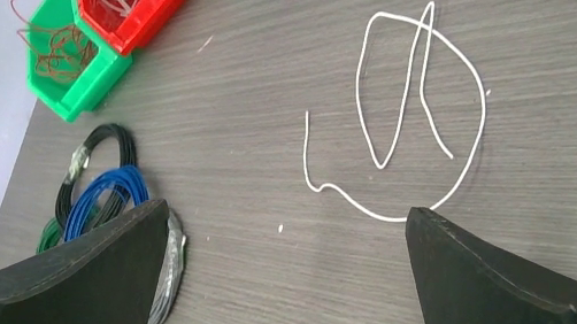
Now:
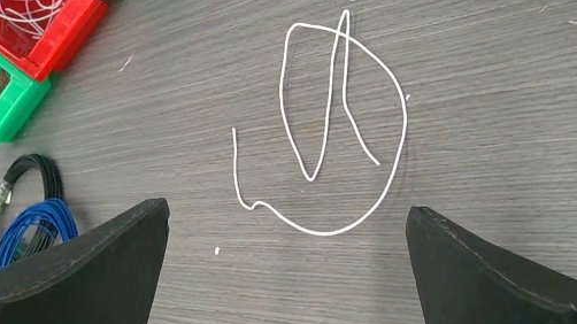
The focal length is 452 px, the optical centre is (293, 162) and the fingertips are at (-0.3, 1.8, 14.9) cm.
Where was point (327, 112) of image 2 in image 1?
[402, 102]
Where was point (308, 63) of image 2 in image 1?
[387, 53]
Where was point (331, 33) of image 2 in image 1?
[413, 25]
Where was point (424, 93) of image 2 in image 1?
[506, 90]
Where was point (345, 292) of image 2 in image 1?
[406, 279]
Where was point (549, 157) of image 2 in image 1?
out of view
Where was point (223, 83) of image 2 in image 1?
[299, 68]
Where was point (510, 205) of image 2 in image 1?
out of view
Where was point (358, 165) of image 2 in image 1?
[430, 157]
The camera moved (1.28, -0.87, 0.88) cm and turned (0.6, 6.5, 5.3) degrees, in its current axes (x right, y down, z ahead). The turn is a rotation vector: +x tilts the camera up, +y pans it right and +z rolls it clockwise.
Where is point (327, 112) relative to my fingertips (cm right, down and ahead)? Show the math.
Match in image 1: (402, 102)
Lens distortion: small, but the parallax is too slight for a reliable depth
Depth by eye ≈ 30.8 cm
Right of the camera = (x - centre x) × depth / focal length = (327 - 293) × 30.8 / 452 = 2.3 cm
Down from the camera = (y - centre y) × depth / focal length = (112 - 162) × 30.8 / 452 = -3.4 cm
Offset = (right, down, depth) - fingertips = (2.3, -3.4, 30.8) - (-0.3, 1.8, 14.9) = (2.6, -5.2, 15.9) cm
Between the fingers? no
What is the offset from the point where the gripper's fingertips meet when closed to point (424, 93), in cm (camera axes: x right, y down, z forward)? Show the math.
Match in image 1: (506, 90)
Lens distortion: small, but the parallax is too slight for a reliable depth
Depth by eye ≈ 27.1 cm
Right of the camera = (x - centre x) × depth / focal length = (424 - 293) × 27.1 / 452 = 7.9 cm
Down from the camera = (y - centre y) × depth / focal length = (93 - 162) × 27.1 / 452 = -4.1 cm
Offset = (right, down, depth) - fingertips = (7.9, -4.1, 27.1) - (-0.3, 1.8, 14.9) = (8.2, -5.9, 12.2) cm
Between the fingers? no
